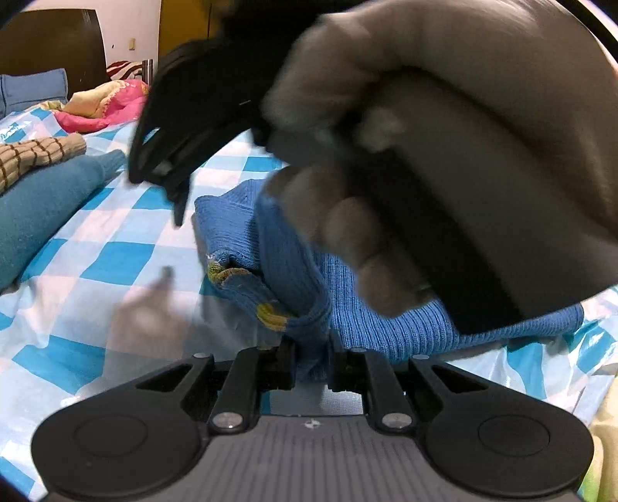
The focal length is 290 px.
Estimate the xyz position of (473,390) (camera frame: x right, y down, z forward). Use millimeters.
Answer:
(48, 37, 70)

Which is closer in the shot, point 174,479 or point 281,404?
point 174,479

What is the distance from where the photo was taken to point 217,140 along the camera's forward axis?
12.5 cm

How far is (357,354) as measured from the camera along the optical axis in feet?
0.335

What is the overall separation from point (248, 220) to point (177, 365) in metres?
0.165

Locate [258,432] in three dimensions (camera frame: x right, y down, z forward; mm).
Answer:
(-12, 37, 56)

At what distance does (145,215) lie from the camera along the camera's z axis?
263 mm

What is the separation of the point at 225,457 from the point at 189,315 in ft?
0.488

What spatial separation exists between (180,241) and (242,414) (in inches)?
8.44

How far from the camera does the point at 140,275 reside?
7.90 inches

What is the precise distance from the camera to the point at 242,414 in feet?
0.203

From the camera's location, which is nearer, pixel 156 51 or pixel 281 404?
pixel 281 404

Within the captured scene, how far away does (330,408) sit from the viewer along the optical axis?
14.1cm

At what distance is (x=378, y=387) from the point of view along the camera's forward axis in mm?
75

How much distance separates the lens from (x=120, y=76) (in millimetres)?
1012

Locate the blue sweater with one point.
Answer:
[386,320]

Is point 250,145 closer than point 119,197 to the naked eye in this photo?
No

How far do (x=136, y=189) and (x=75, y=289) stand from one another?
17.6 cm
